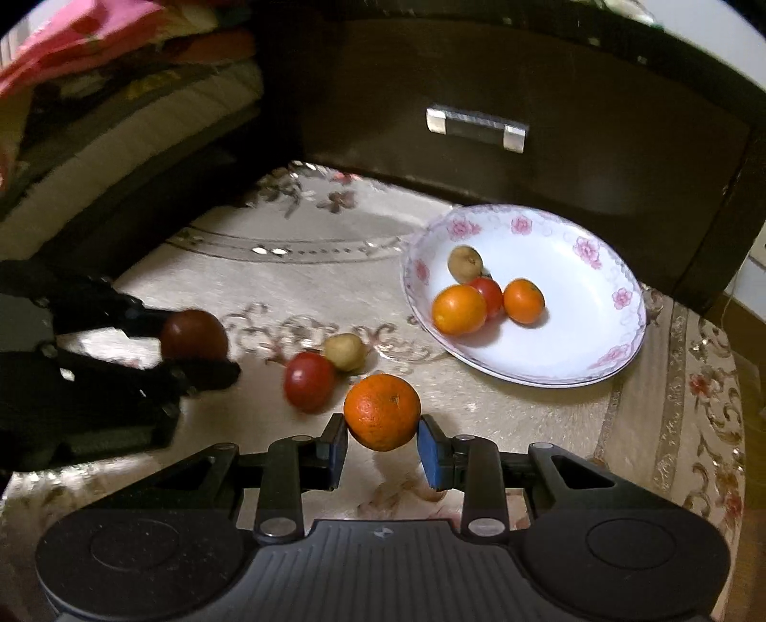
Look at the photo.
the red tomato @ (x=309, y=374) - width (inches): 1.2
